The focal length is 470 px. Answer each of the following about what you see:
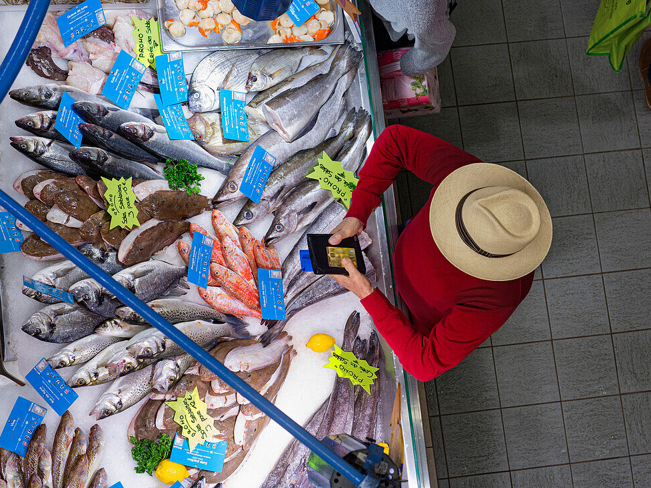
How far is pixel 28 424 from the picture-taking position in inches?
71.4

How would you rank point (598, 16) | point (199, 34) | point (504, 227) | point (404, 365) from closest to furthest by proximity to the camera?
1. point (504, 227)
2. point (404, 365)
3. point (199, 34)
4. point (598, 16)

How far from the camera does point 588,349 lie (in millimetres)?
3184

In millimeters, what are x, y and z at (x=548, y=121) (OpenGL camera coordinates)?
(1610, 887, -3380)

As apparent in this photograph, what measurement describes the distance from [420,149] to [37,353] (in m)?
1.69

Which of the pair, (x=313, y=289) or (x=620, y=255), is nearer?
(x=313, y=289)

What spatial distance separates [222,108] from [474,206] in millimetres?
1204

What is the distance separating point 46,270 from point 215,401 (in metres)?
0.83

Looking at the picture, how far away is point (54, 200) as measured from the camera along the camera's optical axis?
1.91 metres

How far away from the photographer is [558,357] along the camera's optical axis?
10.4 ft

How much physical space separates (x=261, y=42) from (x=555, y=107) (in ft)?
7.66

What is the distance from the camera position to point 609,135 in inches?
133

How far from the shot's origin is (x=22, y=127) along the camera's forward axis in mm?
1946

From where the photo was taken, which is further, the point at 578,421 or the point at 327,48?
the point at 578,421

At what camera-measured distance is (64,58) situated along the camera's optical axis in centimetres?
208

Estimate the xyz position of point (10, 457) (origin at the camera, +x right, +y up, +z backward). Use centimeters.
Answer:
(-116, -79, -179)

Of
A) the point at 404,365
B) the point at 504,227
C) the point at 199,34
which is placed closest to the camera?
the point at 504,227

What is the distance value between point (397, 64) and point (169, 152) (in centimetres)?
130

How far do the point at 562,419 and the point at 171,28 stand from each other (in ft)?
10.7

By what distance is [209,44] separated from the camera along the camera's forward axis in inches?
82.1

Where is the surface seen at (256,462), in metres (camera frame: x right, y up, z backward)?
(-0.27, -0.85, -1.87)

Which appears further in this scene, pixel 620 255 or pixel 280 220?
pixel 620 255

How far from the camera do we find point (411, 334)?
1.72 m
